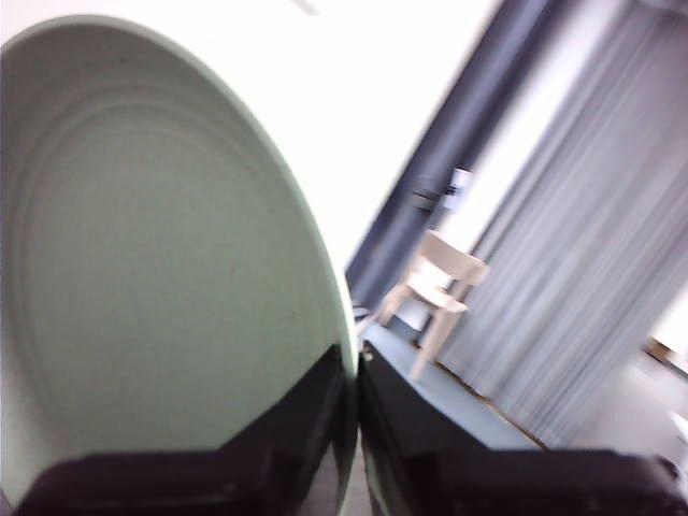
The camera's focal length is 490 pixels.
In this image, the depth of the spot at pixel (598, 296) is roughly 282.5 cm.
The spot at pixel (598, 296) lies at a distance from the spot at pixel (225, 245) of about 305.1 cm.
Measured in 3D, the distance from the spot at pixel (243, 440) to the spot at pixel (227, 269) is 7.9 cm.
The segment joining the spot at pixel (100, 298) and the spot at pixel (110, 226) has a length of 2.7 cm.
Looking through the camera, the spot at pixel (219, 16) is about 71.6 cm away.
